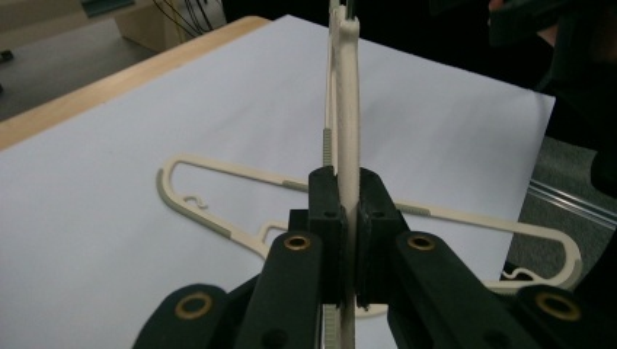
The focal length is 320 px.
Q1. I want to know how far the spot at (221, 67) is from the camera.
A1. 493 mm

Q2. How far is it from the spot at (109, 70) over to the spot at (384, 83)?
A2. 1643 mm

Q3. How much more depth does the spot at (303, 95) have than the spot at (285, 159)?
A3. 89 mm

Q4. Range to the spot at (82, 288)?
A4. 250 mm

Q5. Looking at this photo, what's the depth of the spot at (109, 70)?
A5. 1600 mm

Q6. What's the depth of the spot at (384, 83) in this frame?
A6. 476 mm

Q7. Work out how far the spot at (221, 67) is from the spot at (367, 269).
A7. 478 mm

